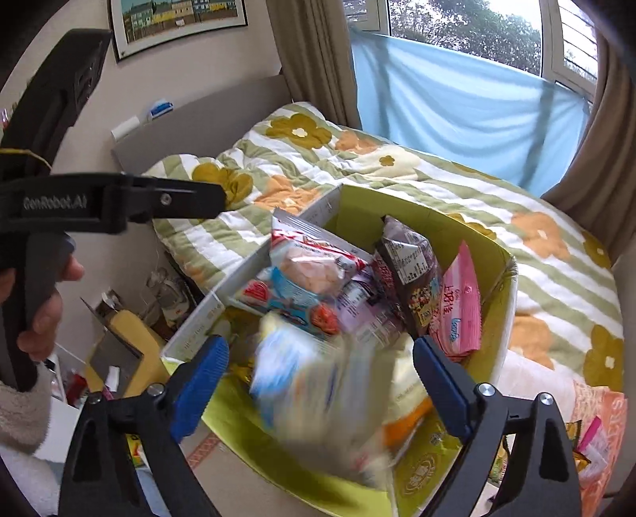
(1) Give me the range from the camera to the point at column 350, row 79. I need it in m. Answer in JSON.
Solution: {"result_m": 1.039}
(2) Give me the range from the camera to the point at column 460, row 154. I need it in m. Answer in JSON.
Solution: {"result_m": 1.073}
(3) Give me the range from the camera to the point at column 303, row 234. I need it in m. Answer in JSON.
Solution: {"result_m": 0.223}
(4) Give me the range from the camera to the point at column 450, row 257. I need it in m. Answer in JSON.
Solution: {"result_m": 0.270}
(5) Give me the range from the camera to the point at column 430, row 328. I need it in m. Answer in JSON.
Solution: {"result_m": 0.231}
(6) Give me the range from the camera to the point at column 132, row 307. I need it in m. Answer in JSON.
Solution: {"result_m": 0.908}
